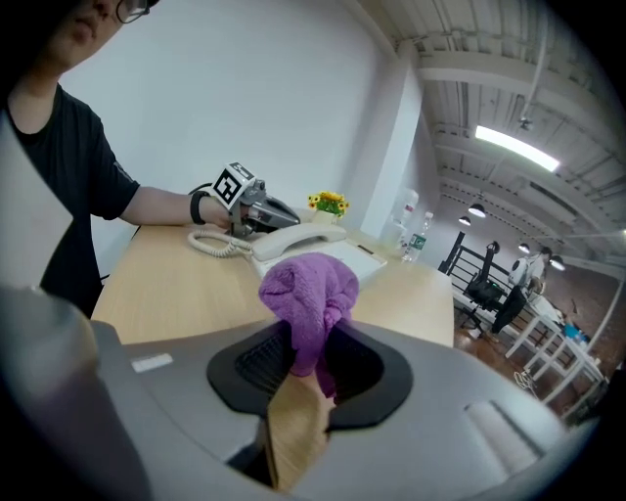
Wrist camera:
Going by depth from the camera, is the point at 228,200 the nearer one relative to the point at 193,174? Reply YES or NO. YES
Going by depth from the camera, is the point at 187,314 the nearer one relative to the point at 225,268? Reply YES or NO. YES
Going by depth from the camera, is the point at 335,142 the nearer one relative to the point at 436,151? Reply YES or NO. YES
How far is the point at 440,209 from where the picture was taken? Answer in a sentence. I'd say 432.7 cm.
How far is the point at 436,151 away from the point at 335,142? Tell me briefly. Around 353.7 cm.
In three-dimensional space, how far apart are the point at 225,268 and the point at 440,209? Answer in a sentence. I get 641.6 cm.
